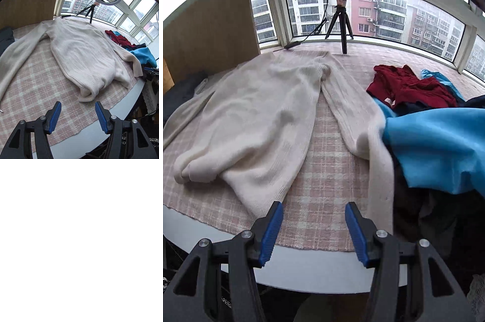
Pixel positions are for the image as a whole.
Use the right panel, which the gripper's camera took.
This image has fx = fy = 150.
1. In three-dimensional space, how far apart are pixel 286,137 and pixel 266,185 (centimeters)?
8.7 cm
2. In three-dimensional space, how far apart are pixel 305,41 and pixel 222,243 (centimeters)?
68.3 cm
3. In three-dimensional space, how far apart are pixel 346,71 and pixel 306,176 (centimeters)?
28.5 cm
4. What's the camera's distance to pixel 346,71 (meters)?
0.334 m
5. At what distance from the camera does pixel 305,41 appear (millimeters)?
485 mm
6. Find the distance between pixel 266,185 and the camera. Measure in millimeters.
207 mm
